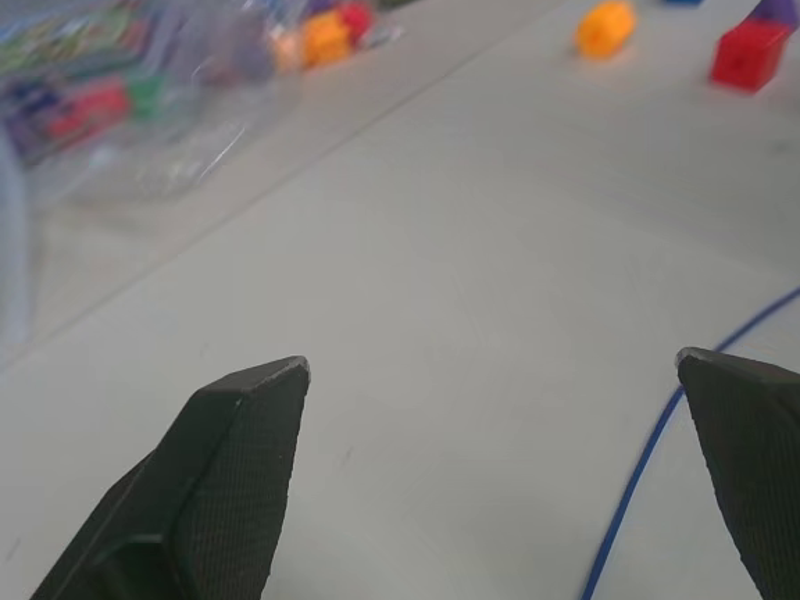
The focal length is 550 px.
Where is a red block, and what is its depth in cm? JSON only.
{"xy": [752, 49], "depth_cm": 30.8}
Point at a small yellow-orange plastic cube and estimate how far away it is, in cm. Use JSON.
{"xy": [606, 28], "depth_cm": 36.8}
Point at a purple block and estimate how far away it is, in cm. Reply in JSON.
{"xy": [775, 9], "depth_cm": 35.0}
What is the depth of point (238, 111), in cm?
38.0
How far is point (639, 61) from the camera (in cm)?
36.6
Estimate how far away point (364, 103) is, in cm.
39.3
